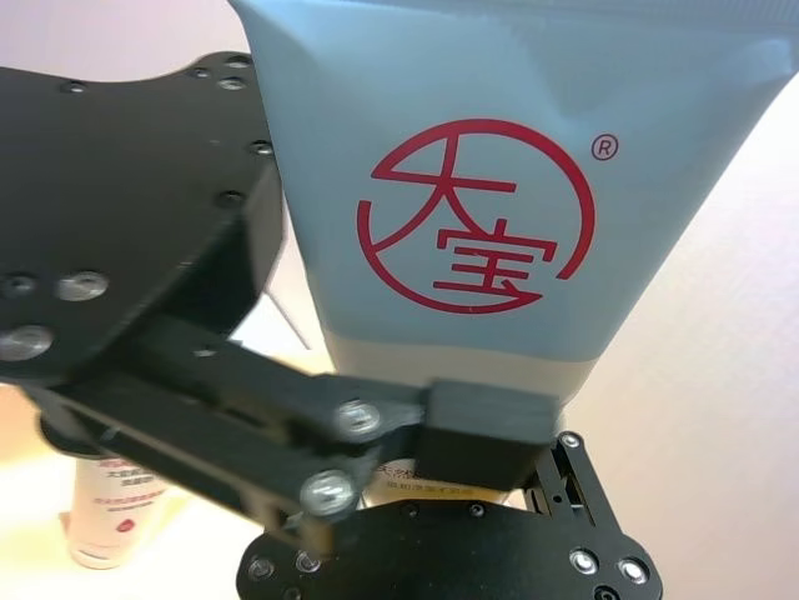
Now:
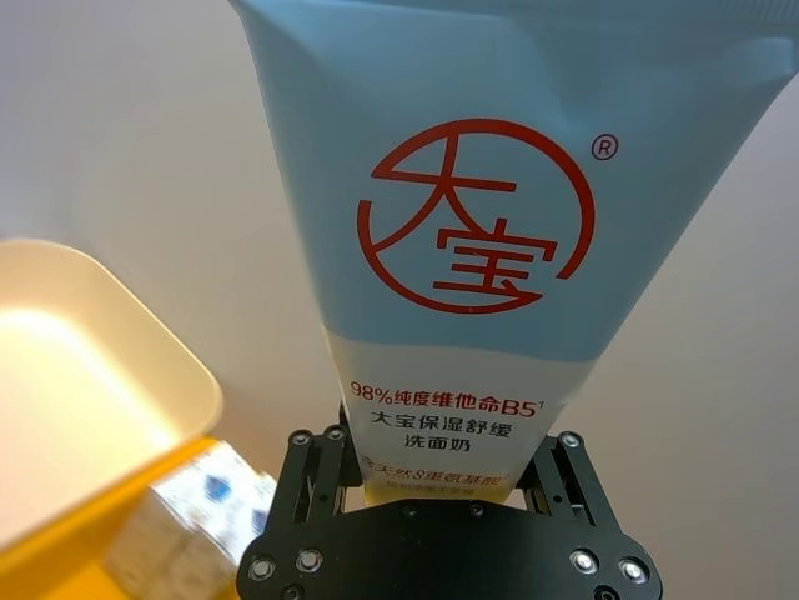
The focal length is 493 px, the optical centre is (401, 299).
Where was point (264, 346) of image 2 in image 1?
hidden
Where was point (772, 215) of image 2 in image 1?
out of view
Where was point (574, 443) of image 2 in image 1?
on the gripper
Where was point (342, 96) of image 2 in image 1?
moved
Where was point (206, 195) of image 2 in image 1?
hidden
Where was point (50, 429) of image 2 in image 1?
hidden
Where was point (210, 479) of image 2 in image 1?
out of view
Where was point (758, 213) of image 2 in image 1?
out of view
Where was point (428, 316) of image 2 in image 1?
moved
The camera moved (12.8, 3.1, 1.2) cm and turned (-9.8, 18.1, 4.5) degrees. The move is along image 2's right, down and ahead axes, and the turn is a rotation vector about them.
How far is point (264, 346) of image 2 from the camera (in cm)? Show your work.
Match in image 1: hidden, so can't triangulate
Depth by eye: about 38.7 cm
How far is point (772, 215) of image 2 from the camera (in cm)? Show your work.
Match in image 1: out of view, so can't triangulate
Depth by eye: about 23.2 cm
